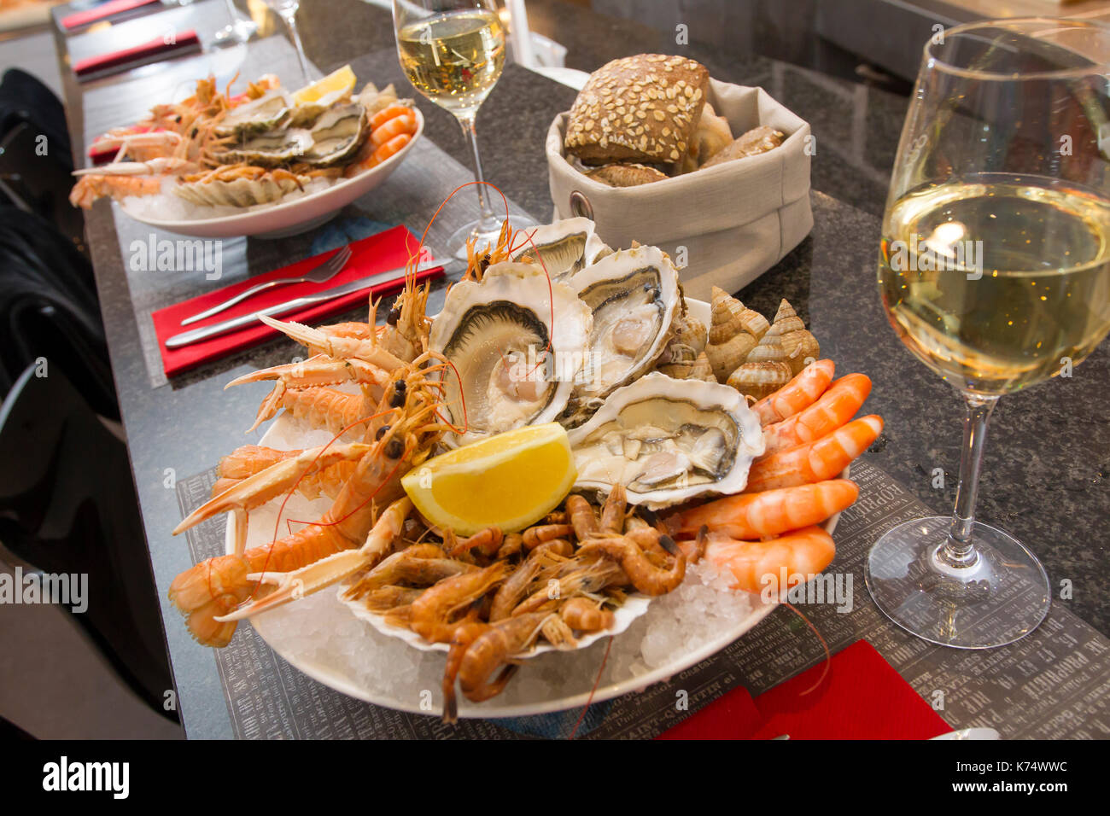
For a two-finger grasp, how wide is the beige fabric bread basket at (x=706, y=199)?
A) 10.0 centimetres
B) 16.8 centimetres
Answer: B)
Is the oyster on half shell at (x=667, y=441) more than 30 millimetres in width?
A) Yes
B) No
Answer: A)
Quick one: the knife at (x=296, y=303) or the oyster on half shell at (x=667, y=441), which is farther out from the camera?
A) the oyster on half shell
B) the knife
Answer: B)
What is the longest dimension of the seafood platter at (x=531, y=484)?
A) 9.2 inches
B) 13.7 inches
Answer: B)
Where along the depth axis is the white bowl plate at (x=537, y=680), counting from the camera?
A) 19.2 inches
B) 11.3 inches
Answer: A)
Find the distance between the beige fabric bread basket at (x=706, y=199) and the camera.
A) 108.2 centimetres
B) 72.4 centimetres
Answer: B)
